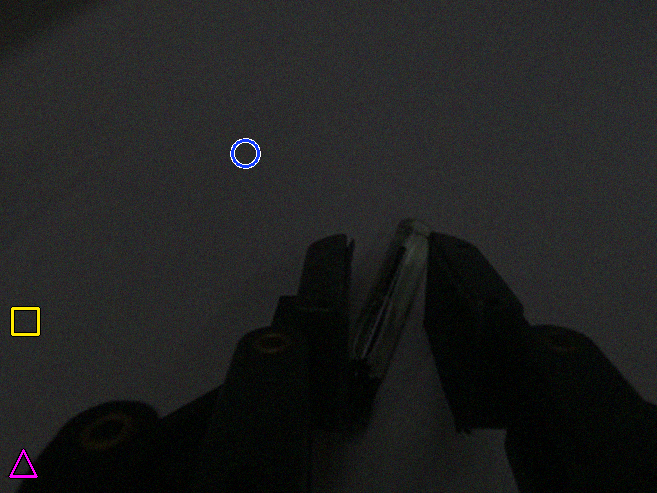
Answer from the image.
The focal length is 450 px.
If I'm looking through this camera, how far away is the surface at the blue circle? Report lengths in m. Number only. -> 0.139
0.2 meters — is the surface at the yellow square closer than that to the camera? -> Yes.
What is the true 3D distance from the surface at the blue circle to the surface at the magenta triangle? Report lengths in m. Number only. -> 0.095
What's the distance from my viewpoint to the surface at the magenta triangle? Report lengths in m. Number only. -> 0.096
